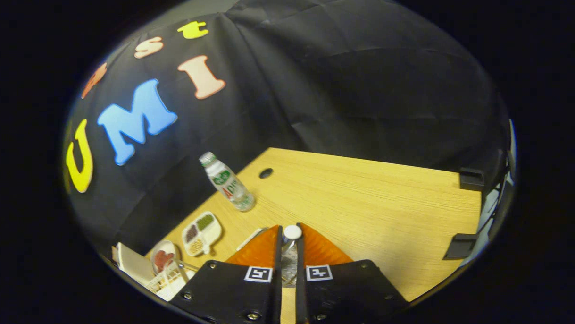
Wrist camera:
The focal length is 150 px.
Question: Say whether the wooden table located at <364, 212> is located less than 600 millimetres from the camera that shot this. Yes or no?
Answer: Yes

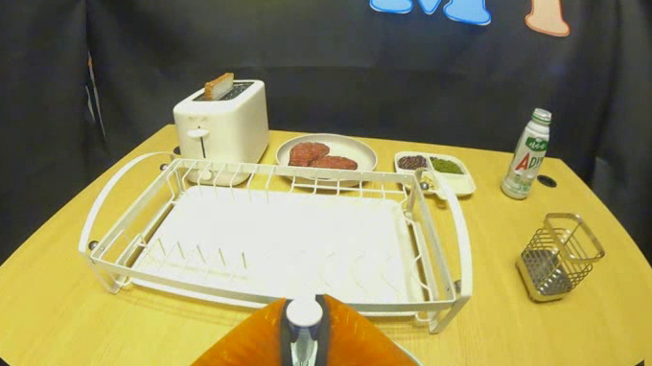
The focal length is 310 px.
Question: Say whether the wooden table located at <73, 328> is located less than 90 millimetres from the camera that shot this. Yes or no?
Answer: No

